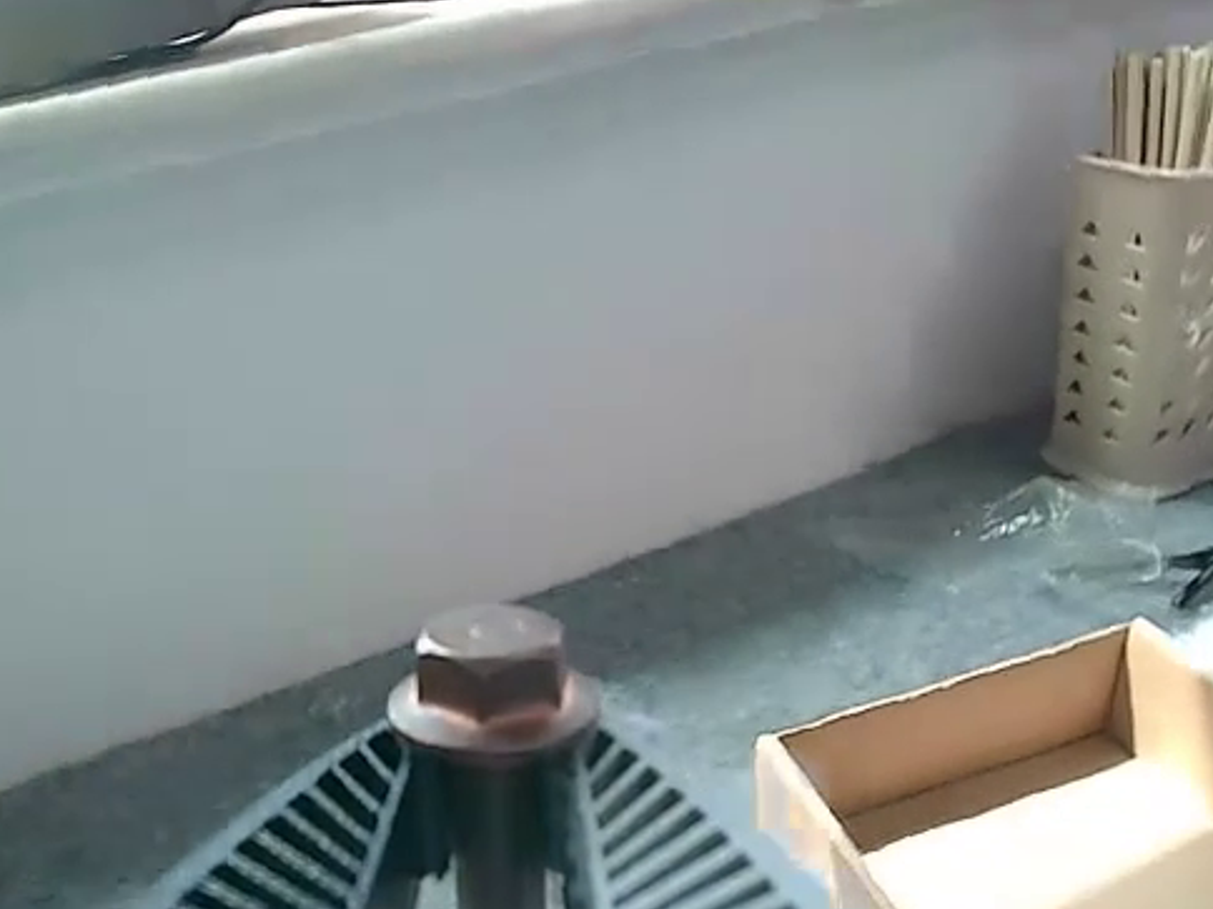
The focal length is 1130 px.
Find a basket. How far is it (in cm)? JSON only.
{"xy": [1186, 261], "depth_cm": 51.8}
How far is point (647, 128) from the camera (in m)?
0.50
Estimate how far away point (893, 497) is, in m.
0.60
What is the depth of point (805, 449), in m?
0.61
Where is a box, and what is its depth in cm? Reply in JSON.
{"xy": [1091, 800], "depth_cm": 40.1}
